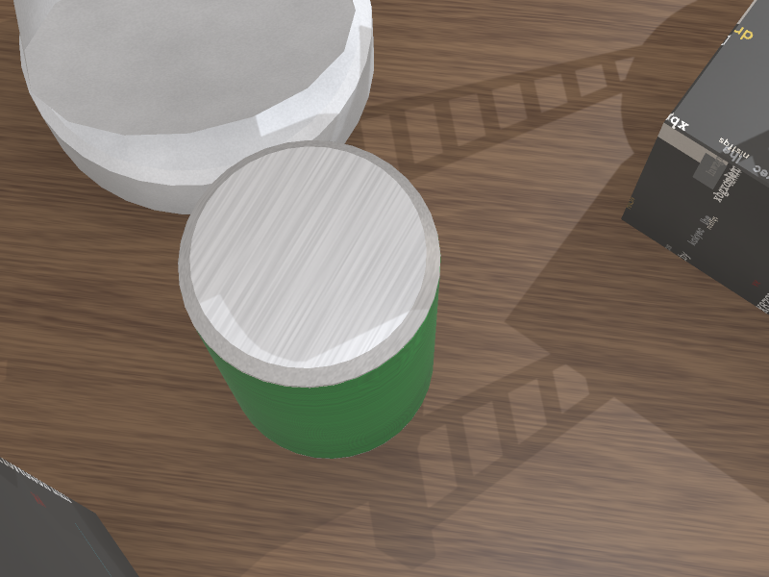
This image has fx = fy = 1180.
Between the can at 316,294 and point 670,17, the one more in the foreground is the can at 316,294.
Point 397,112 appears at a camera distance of 18 inches.
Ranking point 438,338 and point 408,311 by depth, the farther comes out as point 438,338.
